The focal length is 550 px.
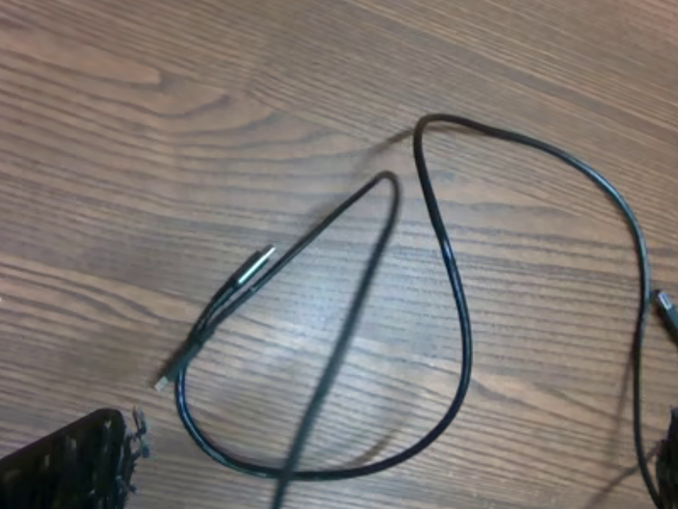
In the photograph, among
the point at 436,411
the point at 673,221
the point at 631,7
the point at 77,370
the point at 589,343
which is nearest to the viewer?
the point at 77,370

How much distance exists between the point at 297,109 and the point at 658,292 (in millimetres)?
280

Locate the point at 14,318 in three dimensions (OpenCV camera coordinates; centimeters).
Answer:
(-16.3, 3.2, 29.8)

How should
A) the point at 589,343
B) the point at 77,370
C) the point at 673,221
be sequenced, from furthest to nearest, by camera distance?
1. the point at 673,221
2. the point at 589,343
3. the point at 77,370

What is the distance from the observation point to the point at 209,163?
1.079 feet

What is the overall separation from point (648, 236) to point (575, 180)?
70mm

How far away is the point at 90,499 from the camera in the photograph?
0.089 m

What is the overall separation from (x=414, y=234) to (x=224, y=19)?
176 mm

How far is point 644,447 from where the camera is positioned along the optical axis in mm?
350

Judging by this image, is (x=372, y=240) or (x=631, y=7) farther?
(x=631, y=7)

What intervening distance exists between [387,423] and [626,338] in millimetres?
178

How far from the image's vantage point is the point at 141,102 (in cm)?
32.8

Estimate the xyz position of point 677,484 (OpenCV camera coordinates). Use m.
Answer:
(0.056, 0.038, 0.085)

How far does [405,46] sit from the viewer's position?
1.201 feet

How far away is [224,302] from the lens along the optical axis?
1.040ft

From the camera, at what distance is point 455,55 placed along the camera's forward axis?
14.66 inches

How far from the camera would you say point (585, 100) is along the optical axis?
15.24 inches

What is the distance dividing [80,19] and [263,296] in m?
0.189

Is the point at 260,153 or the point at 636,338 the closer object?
the point at 260,153

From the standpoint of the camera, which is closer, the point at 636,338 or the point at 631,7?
the point at 636,338

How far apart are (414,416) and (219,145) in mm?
197

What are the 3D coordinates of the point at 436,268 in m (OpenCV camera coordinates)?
(0.062, 0.009, 0.343)

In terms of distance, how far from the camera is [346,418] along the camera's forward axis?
319mm
